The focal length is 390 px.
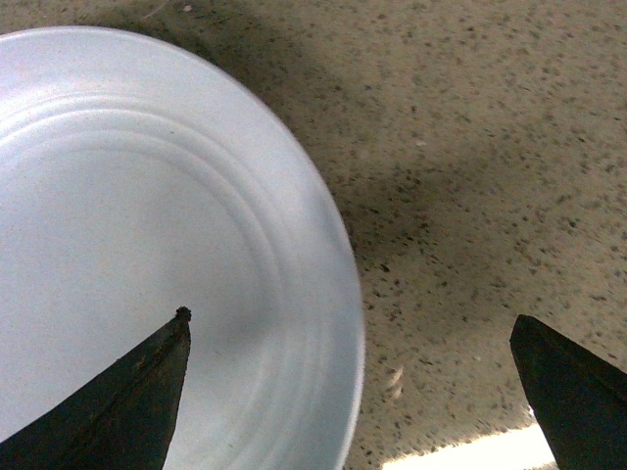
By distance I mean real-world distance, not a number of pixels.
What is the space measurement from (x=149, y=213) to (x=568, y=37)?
17.9 cm

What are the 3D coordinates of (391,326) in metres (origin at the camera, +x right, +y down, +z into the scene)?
(0.029, 0.033, 0.147)

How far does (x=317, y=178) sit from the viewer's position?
0.426 ft

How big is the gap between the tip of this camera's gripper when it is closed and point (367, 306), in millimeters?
49

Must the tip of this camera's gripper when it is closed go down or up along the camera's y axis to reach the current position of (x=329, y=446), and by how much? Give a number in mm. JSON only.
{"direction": "down", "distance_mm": 41}

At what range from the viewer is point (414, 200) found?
15.0 cm

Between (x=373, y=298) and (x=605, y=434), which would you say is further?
(x=373, y=298)

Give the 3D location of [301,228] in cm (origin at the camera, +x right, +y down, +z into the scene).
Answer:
(-0.4, -0.4, 13.5)

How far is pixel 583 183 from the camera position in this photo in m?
0.146

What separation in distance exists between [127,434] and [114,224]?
10.3 cm

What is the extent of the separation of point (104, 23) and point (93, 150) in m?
0.059

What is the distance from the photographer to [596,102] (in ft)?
0.486

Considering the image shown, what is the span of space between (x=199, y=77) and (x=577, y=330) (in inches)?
6.41

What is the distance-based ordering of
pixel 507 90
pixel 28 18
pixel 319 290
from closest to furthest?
pixel 319 290 < pixel 507 90 < pixel 28 18

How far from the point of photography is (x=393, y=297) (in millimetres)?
148

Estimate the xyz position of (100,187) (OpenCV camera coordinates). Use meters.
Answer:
(-0.086, -0.021, 0.157)

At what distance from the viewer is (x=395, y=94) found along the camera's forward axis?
6.10 inches

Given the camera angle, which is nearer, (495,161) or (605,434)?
(605,434)

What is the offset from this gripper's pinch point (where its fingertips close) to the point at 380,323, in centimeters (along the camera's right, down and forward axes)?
(1.7, 0.9, 4.7)

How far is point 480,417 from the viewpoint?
0.140 m

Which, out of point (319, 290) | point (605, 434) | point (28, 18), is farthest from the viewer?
point (28, 18)

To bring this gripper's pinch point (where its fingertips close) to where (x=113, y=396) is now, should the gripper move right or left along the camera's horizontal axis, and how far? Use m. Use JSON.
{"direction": "left", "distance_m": 0.044}

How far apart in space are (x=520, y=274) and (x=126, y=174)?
158 mm

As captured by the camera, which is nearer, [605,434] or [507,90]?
[605,434]

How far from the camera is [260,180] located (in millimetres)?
141

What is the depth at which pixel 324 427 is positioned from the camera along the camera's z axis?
4.87 inches

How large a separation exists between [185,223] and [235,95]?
2.07 inches
